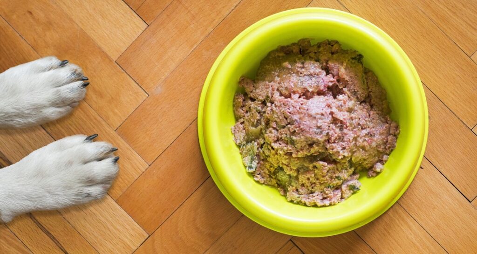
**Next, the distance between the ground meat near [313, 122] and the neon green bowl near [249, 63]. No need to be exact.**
around 9 centimetres

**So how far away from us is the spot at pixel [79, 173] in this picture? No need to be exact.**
around 66 centimetres

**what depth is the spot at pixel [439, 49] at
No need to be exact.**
around 68 centimetres

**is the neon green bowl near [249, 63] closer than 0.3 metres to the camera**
no

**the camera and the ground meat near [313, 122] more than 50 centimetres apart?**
yes

